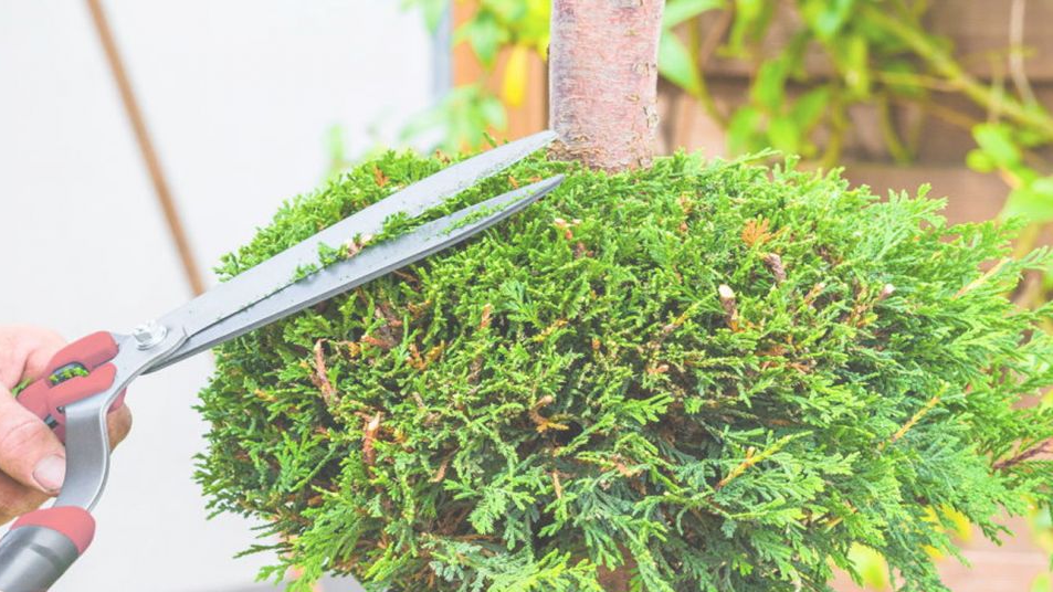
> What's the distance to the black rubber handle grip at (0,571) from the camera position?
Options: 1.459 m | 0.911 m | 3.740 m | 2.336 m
0.911 m
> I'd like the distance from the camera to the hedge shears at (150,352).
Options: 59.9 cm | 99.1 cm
99.1 cm
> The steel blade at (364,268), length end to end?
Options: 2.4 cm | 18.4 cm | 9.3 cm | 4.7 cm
18.4 cm
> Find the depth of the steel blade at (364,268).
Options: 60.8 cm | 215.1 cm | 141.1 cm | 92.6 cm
92.6 cm
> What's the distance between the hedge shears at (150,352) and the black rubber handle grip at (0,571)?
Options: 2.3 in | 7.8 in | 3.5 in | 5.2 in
5.2 in
